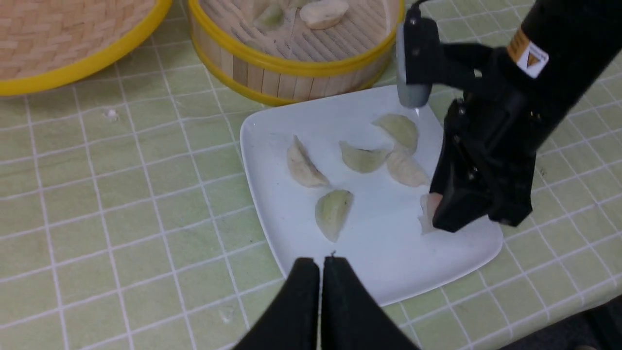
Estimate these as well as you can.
Where in the image can you see any steamer basket?
=> column 291, row 62
Need depth of the plate at column 272, row 161 from the camera. Roughly is fine.
=> around 18 inches
